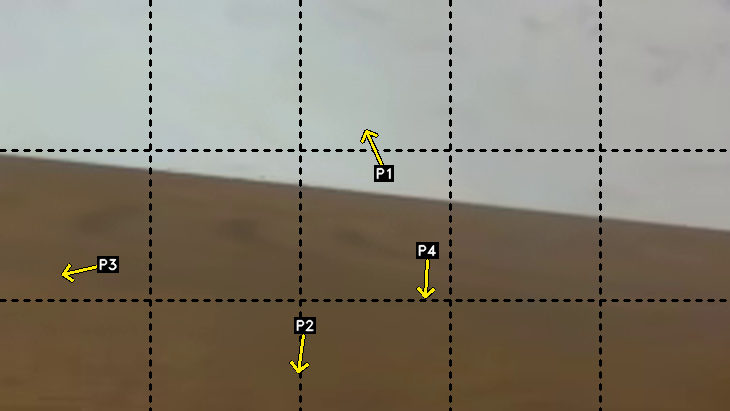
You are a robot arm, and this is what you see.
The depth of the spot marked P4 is 53.4 cm.
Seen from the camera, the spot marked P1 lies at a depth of 63.5 cm.
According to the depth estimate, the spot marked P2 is 43.1 cm from the camera.
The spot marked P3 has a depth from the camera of 45.9 cm.
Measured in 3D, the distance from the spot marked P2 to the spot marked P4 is 12.6 cm.
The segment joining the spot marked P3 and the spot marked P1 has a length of 25.4 cm.
